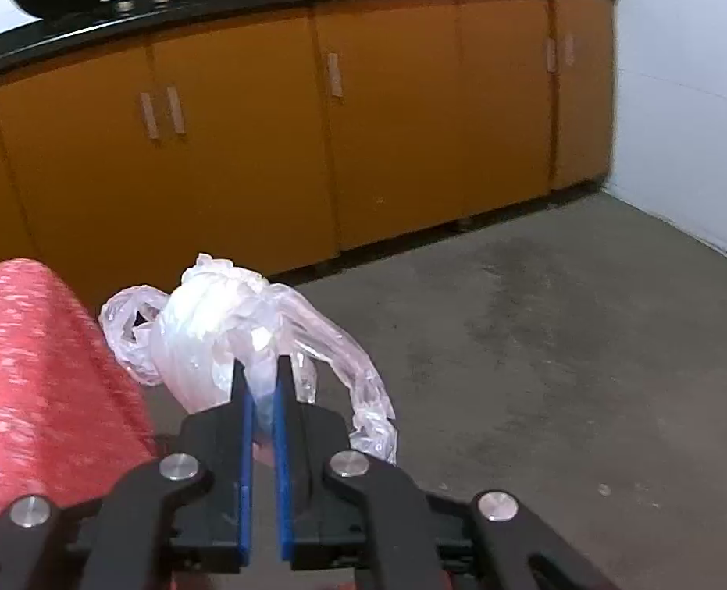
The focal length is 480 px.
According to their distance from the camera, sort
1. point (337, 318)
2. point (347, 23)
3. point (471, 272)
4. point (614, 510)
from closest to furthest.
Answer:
1. point (614, 510)
2. point (347, 23)
3. point (337, 318)
4. point (471, 272)

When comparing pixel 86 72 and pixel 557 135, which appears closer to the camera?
pixel 86 72

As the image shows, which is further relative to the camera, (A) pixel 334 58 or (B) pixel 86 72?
(A) pixel 334 58

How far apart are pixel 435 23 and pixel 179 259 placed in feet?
2.936

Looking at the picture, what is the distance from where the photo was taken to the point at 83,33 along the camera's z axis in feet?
2.470

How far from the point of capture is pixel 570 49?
4.263 feet

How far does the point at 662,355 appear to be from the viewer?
964 mm

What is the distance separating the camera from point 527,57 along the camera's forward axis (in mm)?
1254

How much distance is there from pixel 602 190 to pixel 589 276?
2.219 ft

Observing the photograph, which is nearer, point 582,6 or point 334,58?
point 334,58

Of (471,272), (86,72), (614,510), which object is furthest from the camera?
(471,272)

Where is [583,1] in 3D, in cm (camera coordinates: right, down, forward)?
(78.1, -91.0, 124.0)

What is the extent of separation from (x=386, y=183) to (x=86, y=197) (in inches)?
29.98

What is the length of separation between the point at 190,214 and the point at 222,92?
29.9 centimetres

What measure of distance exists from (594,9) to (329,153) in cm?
108.5

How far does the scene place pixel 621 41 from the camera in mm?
1367

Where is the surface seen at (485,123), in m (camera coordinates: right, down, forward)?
(0.370, -0.482, 1.303)

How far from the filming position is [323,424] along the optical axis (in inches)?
3.88

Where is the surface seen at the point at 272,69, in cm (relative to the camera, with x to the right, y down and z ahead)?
(-19.1, -50.9, 98.3)

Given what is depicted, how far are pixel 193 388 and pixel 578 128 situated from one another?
5.456 ft

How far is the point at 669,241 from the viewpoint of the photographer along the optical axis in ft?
4.502

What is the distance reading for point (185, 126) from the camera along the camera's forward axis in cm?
96.1

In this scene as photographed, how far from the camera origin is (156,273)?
3.620 feet
